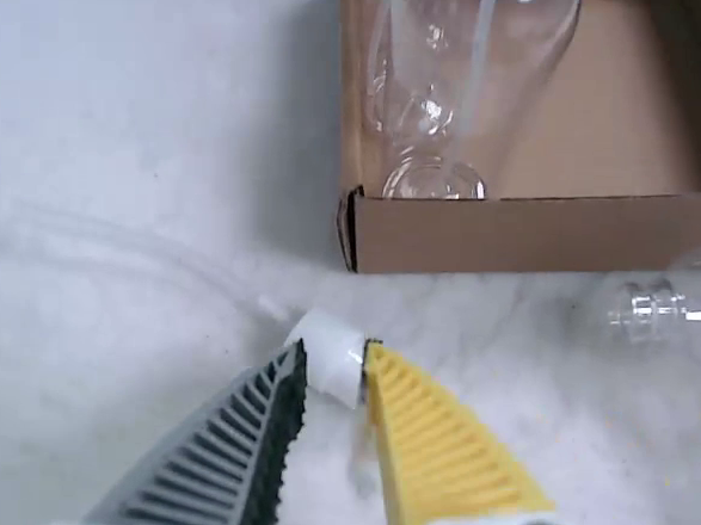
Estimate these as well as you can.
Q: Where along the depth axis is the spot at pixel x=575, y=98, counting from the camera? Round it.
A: Roughly 8 inches from the viewpoint.
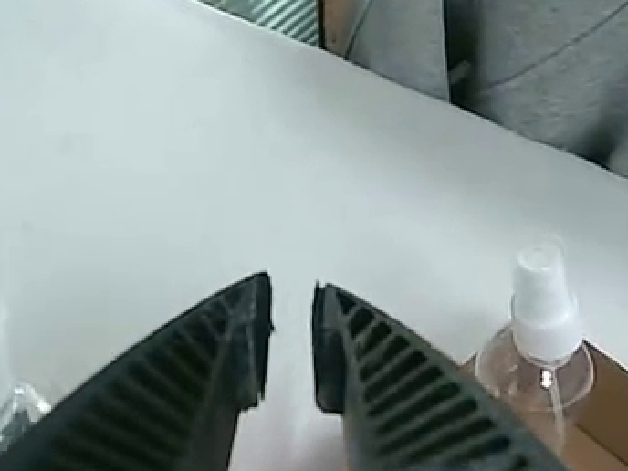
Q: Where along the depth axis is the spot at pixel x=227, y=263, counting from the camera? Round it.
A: Roughly 18 inches from the viewpoint.
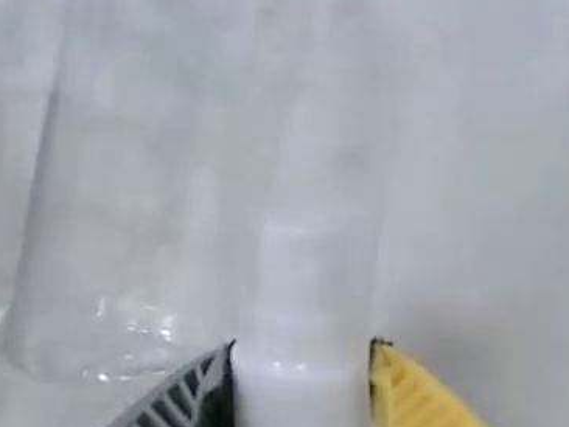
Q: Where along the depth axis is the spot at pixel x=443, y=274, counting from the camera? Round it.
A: Roughly 6 inches from the viewpoint.
